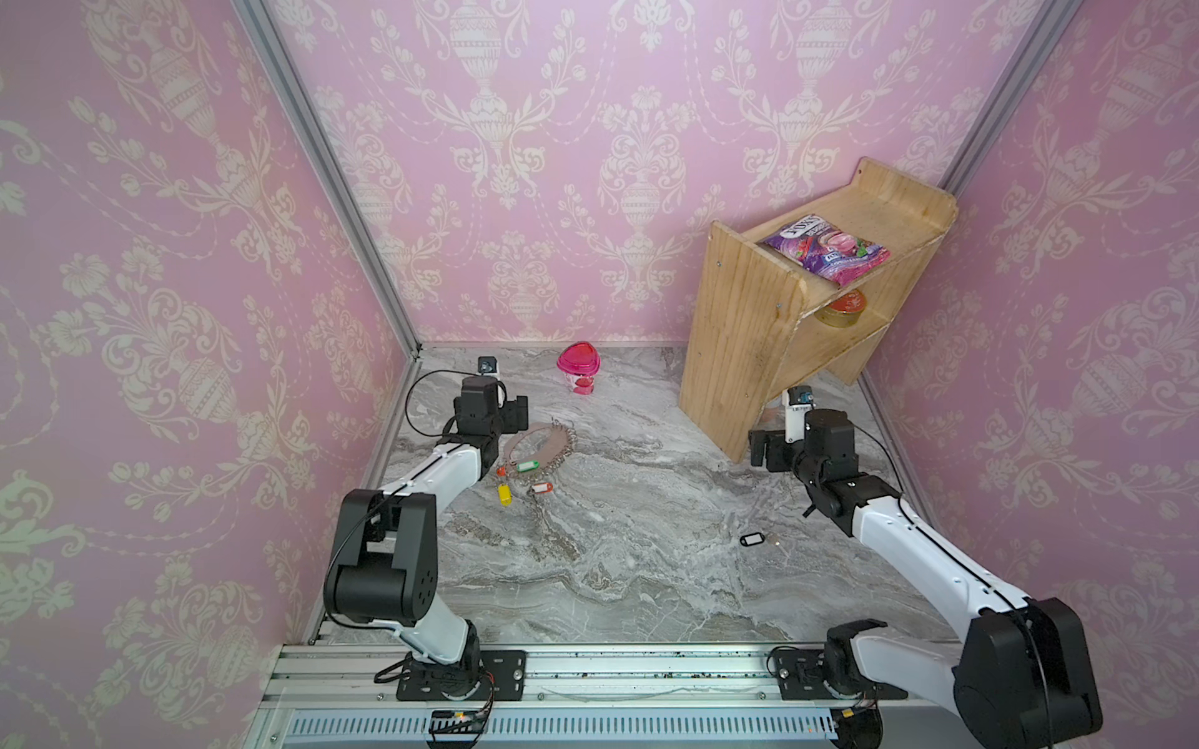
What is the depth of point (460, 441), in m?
0.689
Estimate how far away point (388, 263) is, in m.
1.085
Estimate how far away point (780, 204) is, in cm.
96.8
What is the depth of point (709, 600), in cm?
82.2
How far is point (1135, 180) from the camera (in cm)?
61.6
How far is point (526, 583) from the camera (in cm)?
84.5
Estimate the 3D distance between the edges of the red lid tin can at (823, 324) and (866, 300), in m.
0.101
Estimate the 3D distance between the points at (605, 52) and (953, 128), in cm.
65.1
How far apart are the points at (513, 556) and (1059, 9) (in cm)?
124.3
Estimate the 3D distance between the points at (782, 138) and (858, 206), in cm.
19.3
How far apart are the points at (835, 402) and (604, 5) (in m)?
0.928
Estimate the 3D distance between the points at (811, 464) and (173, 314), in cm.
89.7
